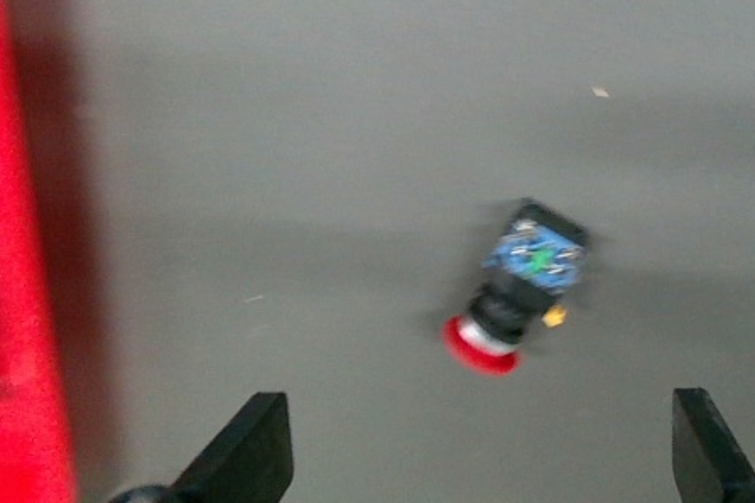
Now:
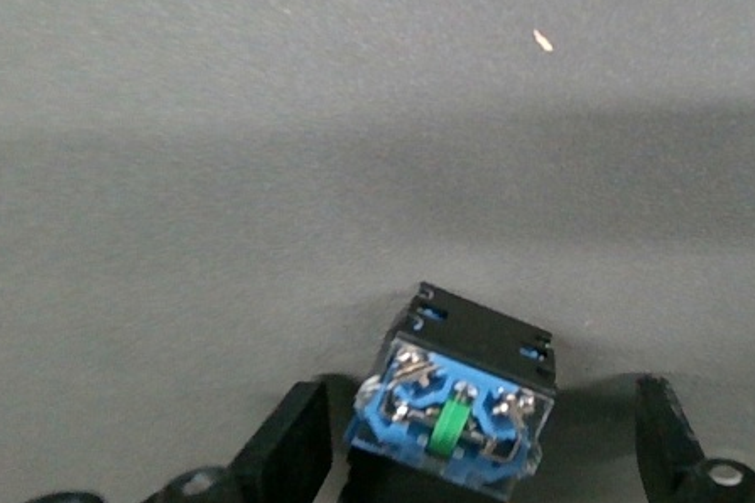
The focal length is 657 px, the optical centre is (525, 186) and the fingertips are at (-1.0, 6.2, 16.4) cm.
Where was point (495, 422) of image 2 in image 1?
[560, 260]
